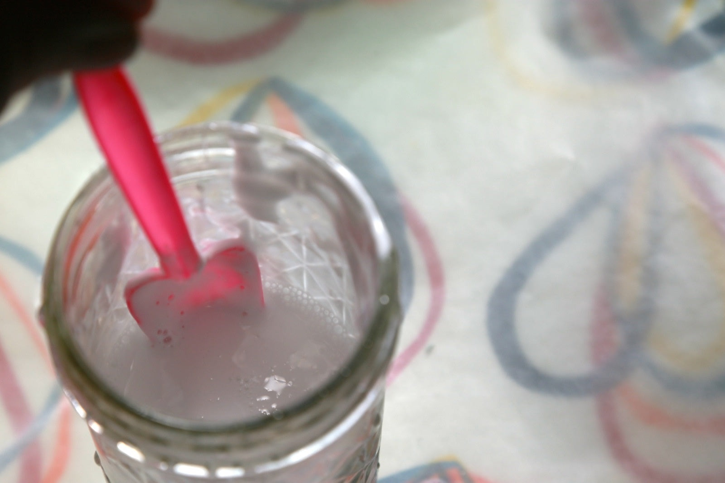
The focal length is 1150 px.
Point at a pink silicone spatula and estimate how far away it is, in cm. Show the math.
Location: (163, 219)
Edge pixels: (94, 72), (202, 317)
Span in the image = sqrt((202 - 94)^2 + (317 - 72)^2) = 268 px
True span: about 5.8 cm
Distance = focal length * true span / span in the image = 1150 * 5.8 / 268 = 24.9 cm
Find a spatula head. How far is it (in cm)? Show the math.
Location: (196, 295)
Edge pixels: (134, 317), (259, 275)
Span in the image = sqrt((259 - 134)^2 + (317 - 275)^2) = 132 px
True span: about 3.0 cm
Distance = focal length * true span / span in the image = 1150 * 3.0 / 132 = 26.1 cm
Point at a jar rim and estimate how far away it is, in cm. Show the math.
Location: (269, 426)
Edge pixels: (49, 333), (397, 298)
Span in the image = sqrt((397 - 49)^2 + (333 - 298)^2) = 350 px
True span: about 6.9 cm
Distance = focal length * true span / span in the image = 1150 * 6.9 / 350 = 22.7 cm
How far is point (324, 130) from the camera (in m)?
0.344
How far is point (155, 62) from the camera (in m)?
0.353
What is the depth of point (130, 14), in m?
0.213
